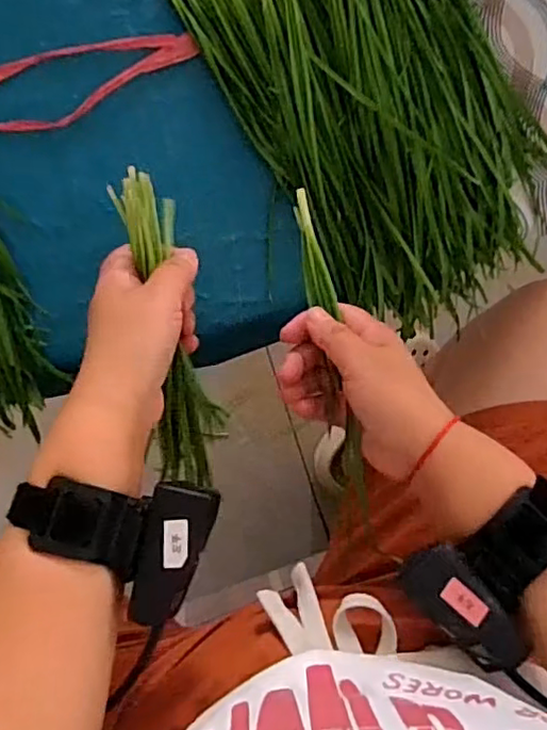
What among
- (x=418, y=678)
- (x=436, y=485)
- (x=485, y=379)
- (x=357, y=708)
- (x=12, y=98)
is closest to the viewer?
(x=357, y=708)

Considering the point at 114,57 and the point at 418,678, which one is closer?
the point at 418,678

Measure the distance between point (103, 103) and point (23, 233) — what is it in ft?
0.369

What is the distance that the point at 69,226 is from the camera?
453 mm

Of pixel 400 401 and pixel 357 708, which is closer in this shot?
pixel 357 708

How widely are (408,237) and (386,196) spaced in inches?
1.32

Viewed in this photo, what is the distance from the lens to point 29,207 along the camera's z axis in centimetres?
45.1

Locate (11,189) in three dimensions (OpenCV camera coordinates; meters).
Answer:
(-0.189, -0.127, 0.450)

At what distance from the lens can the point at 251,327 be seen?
46.8 centimetres

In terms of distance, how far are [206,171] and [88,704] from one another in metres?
0.345

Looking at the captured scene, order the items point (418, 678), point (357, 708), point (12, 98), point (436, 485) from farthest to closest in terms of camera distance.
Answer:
point (12, 98), point (436, 485), point (418, 678), point (357, 708)

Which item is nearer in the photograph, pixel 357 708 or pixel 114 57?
pixel 357 708

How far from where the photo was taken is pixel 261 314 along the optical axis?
46.7 cm

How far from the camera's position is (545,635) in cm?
33.6

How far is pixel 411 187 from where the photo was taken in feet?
1.474

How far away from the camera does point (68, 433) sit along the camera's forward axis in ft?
1.080

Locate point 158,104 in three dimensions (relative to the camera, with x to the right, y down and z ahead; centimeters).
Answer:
(-8.6, -19.3, 46.0)

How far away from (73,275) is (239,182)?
0.139 metres

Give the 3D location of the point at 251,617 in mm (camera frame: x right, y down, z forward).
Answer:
(-14, 160, 410)

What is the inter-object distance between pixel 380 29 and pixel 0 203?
0.972 feet

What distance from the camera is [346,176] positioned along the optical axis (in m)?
0.452

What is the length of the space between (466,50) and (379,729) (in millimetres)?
433

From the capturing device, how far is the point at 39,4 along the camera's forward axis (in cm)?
45.0
